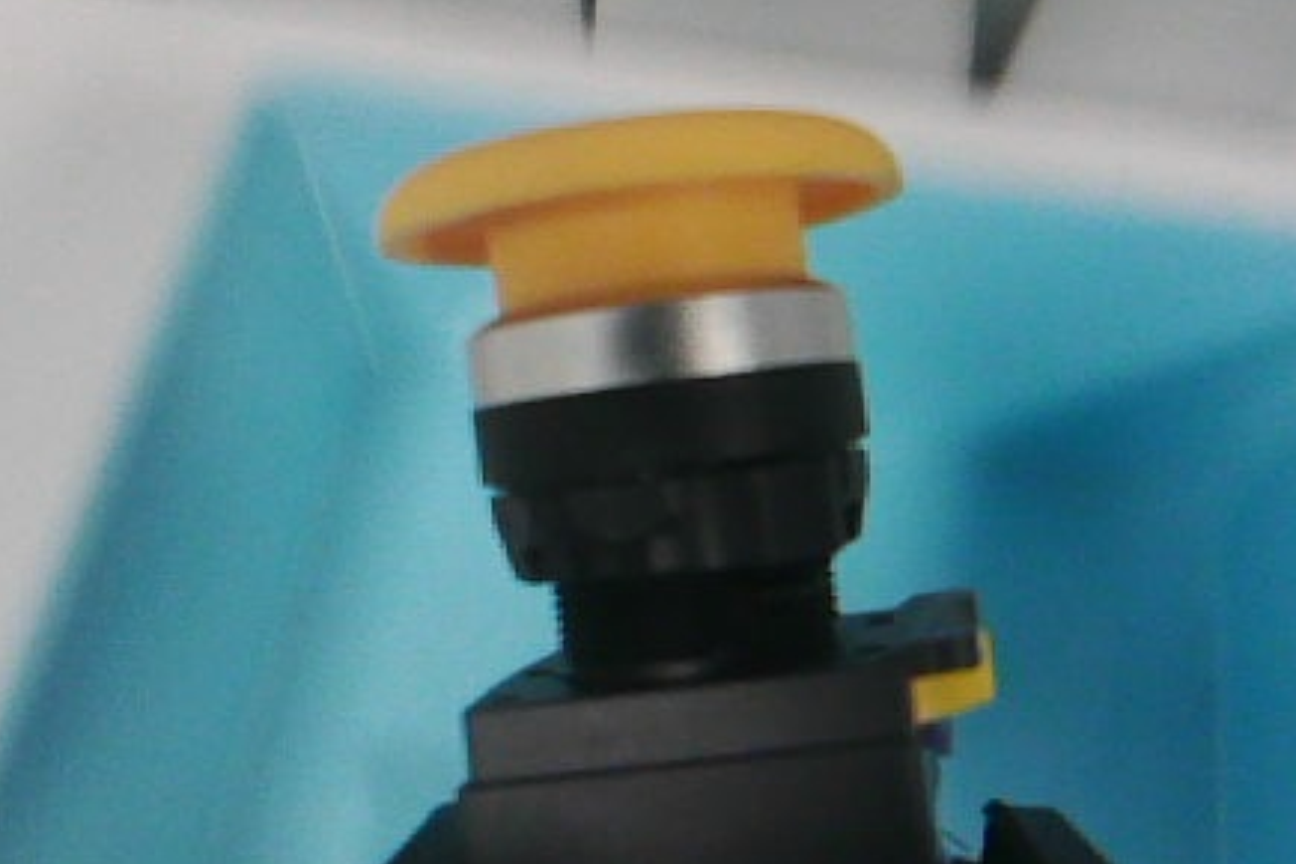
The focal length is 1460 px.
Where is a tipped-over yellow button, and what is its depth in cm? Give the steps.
Location: (686, 204)
Edges: (379, 240), (897, 179)
Size in pixels = √((897 − 379)² + (240 − 179)²) = 522 px
Physical size ≈ 4.0 cm
Distance from the camera = focal length × physical size ÷ size in pixels = 1460 × 4.0 ÷ 522 = 11.2 cm
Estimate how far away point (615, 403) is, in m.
0.104
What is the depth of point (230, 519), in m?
0.294
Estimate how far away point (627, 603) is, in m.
0.107
